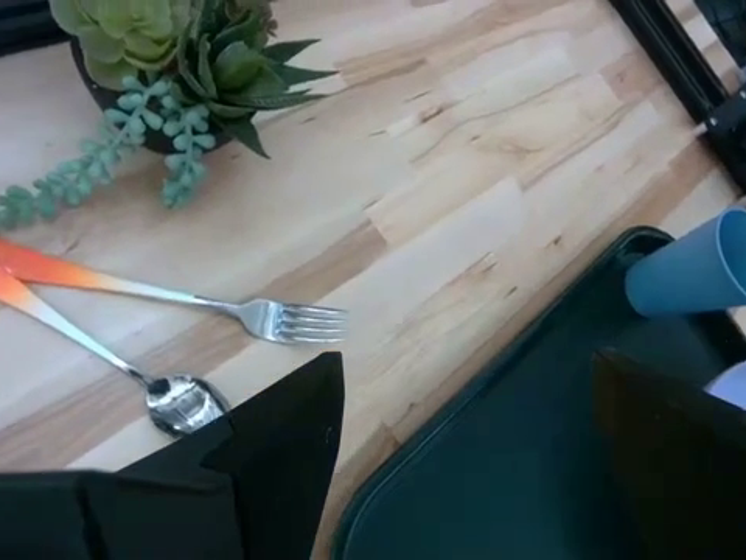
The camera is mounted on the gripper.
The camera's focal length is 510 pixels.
**How far ahead of the fingertips is the trailing sprig near (64, 187), measured along the gripper's pointing direction? Round it.**
About 7 in

**How far is the tray near (493, 489) beyond where the jaws currently end, along the gripper axis? Round it.**
About 8 in

**How far is it, along the gripper's heading, from the fingertips to the spoon near (185, 403)? Round it.**
About 6 in

**From the fingertips, how far forward (along the gripper axis) is the fork near (285, 324)? Round it.**
About 8 in

**to reach the spoon near (185, 403) do the jaws go right? Answer yes or no.**
No

**Work out whether, in its camera frame, the gripper shifts up or down to point straight at the spoon near (185, 403).**
Down

